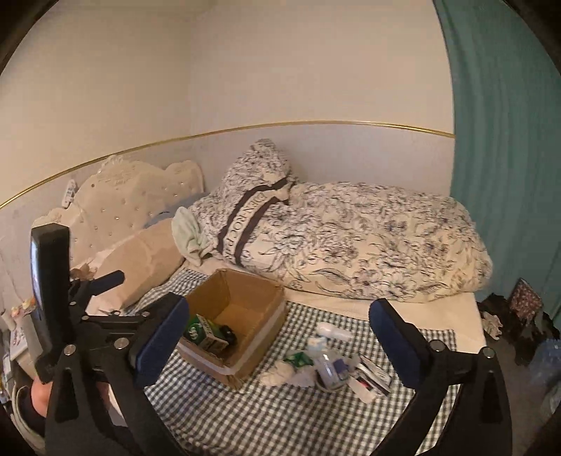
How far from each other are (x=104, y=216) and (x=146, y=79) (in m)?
1.19

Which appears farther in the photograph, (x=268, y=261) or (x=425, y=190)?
(x=425, y=190)

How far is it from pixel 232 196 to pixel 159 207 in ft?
3.09

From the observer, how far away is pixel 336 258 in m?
0.69

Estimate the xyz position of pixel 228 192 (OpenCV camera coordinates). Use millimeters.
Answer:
(-252, -212, 1024)

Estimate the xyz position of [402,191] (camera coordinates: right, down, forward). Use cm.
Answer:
(55.7, -20.2, 86.0)

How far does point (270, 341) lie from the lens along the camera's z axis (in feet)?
1.70

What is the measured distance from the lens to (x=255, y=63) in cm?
120.1

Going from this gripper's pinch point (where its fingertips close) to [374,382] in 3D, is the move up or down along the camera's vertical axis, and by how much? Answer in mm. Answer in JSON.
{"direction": "down", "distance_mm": 279}

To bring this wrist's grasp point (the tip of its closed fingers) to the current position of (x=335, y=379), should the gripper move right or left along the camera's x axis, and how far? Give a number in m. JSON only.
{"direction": "right", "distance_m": 0.116}

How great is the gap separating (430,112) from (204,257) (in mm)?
1451

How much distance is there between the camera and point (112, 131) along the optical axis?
1097mm

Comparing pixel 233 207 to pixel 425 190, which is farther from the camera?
pixel 425 190

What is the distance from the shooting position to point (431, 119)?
85.5cm

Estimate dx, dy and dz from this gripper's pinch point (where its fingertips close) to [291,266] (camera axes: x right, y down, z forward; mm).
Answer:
(36, 68, 597)

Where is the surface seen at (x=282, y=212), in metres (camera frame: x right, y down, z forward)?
(0.006, -0.090, 0.840)

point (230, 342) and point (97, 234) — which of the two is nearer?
point (230, 342)

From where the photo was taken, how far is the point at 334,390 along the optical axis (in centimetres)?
40.9

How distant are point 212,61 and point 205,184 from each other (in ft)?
3.84

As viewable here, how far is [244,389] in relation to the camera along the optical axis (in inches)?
16.70

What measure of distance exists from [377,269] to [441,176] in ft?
2.71

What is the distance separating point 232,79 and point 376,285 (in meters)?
1.69

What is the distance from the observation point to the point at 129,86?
1.08m

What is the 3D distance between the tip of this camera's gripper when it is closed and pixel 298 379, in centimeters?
42.0

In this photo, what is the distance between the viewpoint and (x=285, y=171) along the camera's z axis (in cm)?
112.6

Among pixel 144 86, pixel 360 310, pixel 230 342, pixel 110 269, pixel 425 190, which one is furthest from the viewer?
pixel 144 86

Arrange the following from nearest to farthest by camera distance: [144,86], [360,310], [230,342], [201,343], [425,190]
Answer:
1. [201,343]
2. [230,342]
3. [360,310]
4. [425,190]
5. [144,86]
